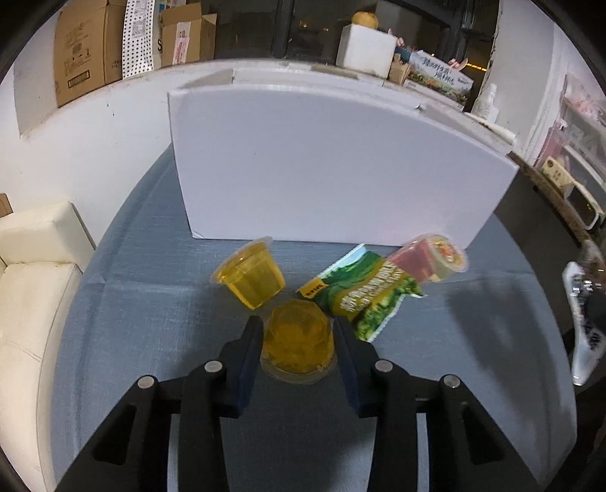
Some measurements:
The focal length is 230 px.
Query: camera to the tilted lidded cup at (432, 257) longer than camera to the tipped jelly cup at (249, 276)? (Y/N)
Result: Y
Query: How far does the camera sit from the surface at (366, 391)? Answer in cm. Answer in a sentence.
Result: In camera coordinates, the surface at (366, 391) has a depth of 6.7 cm.
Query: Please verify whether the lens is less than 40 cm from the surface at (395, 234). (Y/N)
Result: Y
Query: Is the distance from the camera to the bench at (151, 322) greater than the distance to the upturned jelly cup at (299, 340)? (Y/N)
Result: Y
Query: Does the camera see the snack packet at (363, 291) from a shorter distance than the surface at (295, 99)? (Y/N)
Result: N
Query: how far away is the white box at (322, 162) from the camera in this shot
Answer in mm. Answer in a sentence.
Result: The white box at (322, 162) is at a depth of 133 mm.
